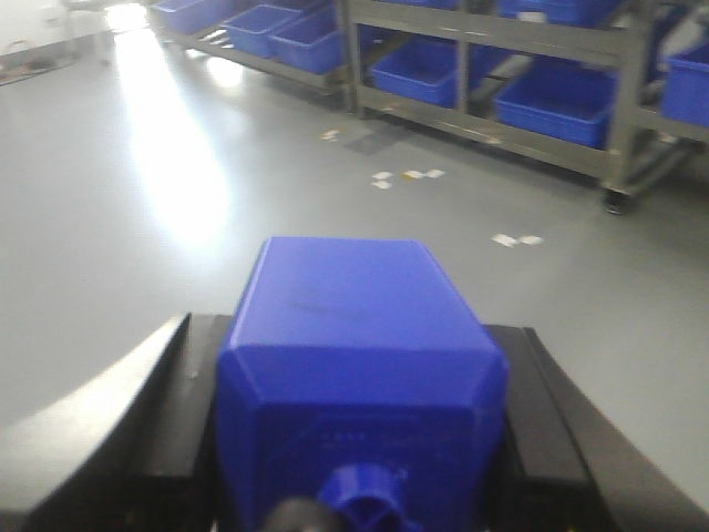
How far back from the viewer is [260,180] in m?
2.308

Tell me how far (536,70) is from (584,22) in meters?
0.428

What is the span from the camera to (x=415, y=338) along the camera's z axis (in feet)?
0.284

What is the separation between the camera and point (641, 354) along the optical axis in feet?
4.409

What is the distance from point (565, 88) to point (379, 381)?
2236 mm

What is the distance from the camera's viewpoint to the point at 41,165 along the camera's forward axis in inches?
103.03

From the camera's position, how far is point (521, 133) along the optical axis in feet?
6.741

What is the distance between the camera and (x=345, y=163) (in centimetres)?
235.7

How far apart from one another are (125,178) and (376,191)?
3.713 feet

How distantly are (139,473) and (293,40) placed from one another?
2.935 meters

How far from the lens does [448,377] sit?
0.080 m

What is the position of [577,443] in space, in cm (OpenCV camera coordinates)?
(3.4, 2.9, 8.0)

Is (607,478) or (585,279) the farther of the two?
(585,279)

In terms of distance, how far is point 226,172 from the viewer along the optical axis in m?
2.397

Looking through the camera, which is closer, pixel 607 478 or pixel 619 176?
pixel 607 478

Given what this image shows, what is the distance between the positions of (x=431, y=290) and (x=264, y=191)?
2.164 m

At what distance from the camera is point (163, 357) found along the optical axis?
0.309 ft

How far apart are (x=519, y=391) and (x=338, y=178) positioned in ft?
7.146

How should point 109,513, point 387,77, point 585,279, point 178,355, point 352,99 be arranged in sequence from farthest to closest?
point 352,99 > point 387,77 > point 585,279 > point 178,355 > point 109,513

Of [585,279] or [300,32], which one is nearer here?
[585,279]

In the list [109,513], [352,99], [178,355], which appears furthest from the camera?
[352,99]

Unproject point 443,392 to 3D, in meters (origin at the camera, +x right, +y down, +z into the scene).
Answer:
(0.014, 0.022, 0.078)

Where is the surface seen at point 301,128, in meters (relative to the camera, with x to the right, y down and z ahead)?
(-0.200, -0.560, 2.708)
